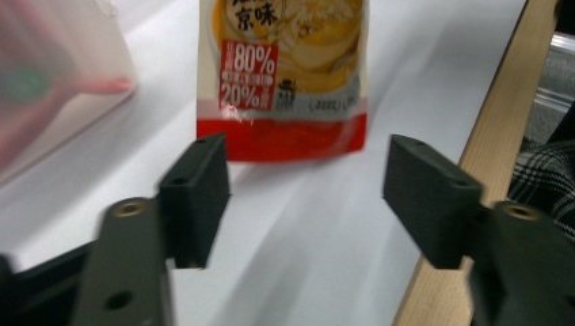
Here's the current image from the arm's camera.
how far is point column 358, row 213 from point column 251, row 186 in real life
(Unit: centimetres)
5.6 cm.
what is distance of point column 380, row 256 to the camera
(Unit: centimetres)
13.3 cm.
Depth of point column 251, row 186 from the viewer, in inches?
6.1 in.
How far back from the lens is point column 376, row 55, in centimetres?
21.6 cm.
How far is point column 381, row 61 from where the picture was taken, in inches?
8.3 in.
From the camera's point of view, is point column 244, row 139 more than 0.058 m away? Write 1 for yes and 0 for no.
1
